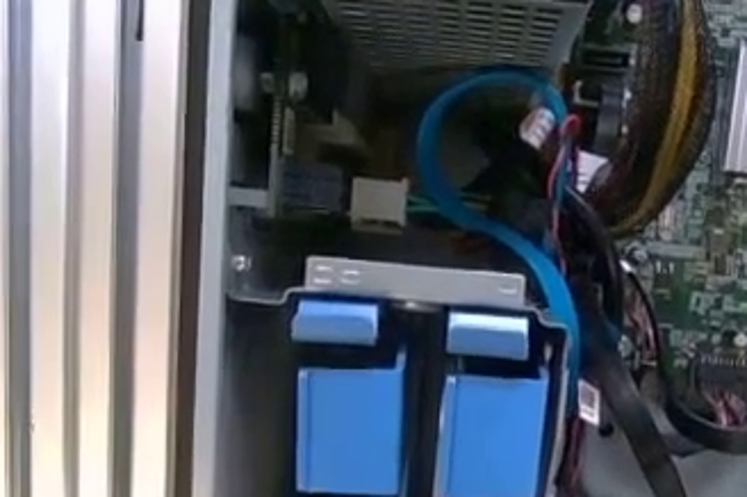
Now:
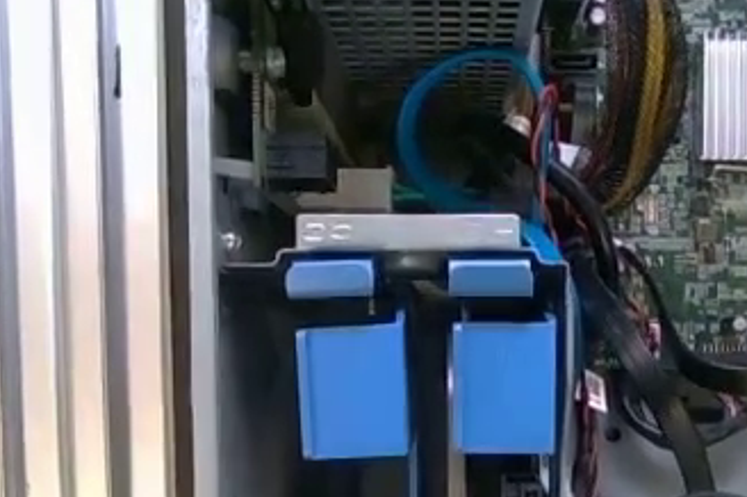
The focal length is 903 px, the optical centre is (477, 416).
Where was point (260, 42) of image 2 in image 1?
[284, 64]
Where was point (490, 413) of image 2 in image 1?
[476, 464]
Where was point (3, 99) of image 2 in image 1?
[22, 34]
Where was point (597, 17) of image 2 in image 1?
[634, 14]
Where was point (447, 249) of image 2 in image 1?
[450, 303]
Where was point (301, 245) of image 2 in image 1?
[310, 285]
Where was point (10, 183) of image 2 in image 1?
[26, 123]
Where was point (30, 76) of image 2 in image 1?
[51, 13]
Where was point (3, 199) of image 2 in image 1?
[18, 138]
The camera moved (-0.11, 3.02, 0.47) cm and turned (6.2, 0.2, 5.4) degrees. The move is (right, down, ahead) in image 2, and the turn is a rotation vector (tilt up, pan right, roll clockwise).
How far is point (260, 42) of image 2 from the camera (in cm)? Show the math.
Same point in image 1: (284, 64)
Lens distortion: small
Corrected for the turn = (284, 64) rotated by (-6.2, -0.2, -5.4) degrees = (261, 191)
Parallax in y = 191 - 42 = 149 px
Pixels from centre = 191 - 416 = -225 px
Depth = (focal length * move down - pixels from centre * move ahead) / parallax = (903 * 3.02 - (-225) * 0.47) / 149 = (2727.06 - (-105.75)) / 149 = 2832.81 / 149 = 19.0 cm
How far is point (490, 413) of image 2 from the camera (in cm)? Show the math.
Same point in image 1: (476, 464)
Lens distortion: small
Corrected for the turn = (476, 464) rotated by (-6.2, -0.2, -5.4) degrees = (482, 563)
Parallax in y = 563 - 413 = 150 px
Pixels from centre = 563 - 416 = 147 px
Depth = (focal length * move down - pixels from centre * move ahead) / parallax = (903 * 3.02 - 147 * 0.47) / 150 = (2727.06 - 69.09) / 150 = 2657.97 / 150 = 17.7 cm
